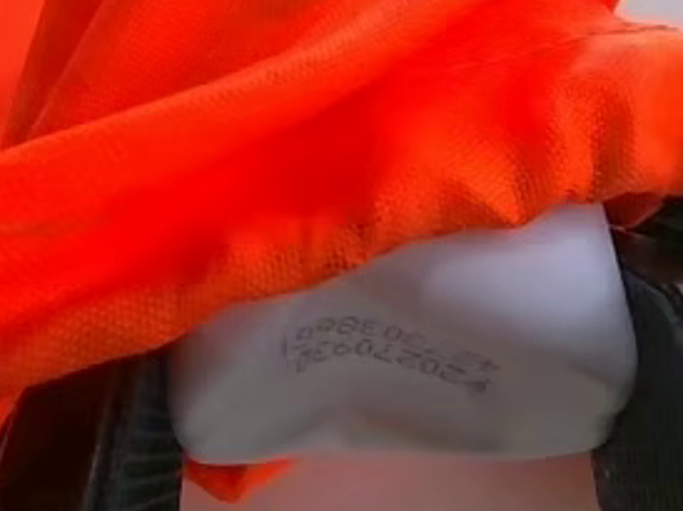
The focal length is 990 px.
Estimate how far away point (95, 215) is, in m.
0.062
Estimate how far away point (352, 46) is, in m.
0.067
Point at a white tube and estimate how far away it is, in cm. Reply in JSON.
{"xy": [402, 345], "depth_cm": 7.2}
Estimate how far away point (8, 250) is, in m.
0.061
